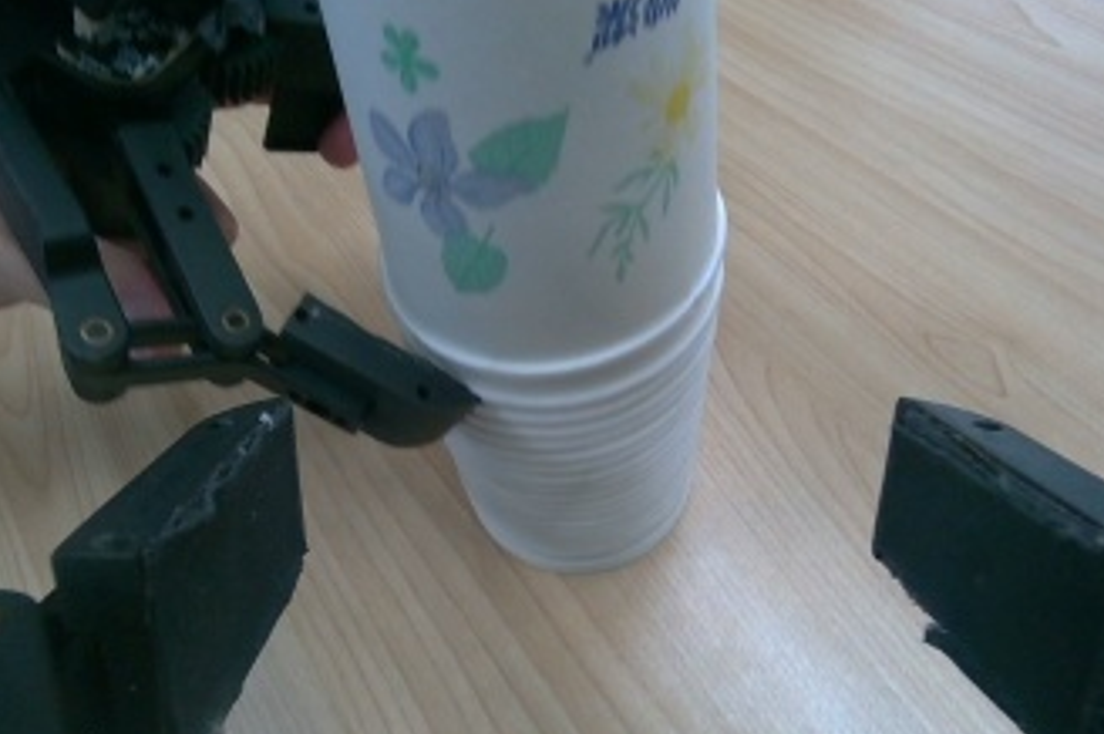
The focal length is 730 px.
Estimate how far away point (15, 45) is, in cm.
12.6
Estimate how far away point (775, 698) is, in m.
0.197
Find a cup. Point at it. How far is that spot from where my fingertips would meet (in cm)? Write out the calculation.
Where the fingertips would meet: pixel (580, 449), depth ≈ 11.2 cm
Cup: pixel (533, 99), depth ≈ 9.9 cm
Forward = object depth − fingertip depth = 9.9 − 11.2 = -1.3 cm
Right of the fingertips ≈ -0.7 cm
Down from the fingertips ≈ -4.8 cm
Distance = √(forward² + right² + down²) = √((-1.3)² + (-0.7)² + (-4.8)²) = 5.0 cm
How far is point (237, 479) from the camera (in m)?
0.078
